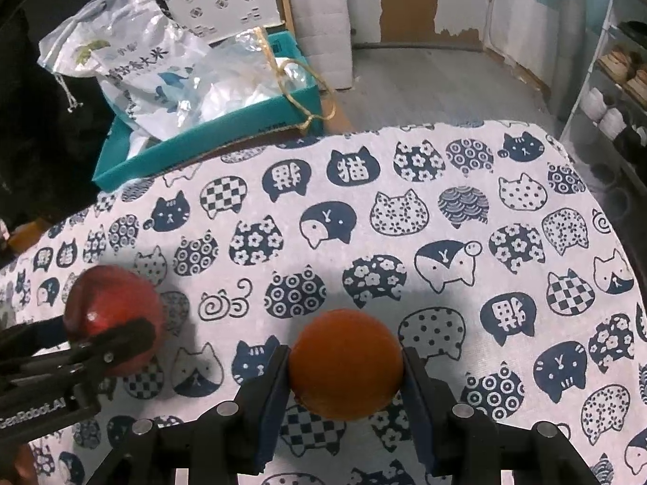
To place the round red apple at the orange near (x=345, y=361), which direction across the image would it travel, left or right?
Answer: right
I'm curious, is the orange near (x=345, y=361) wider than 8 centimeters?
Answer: no
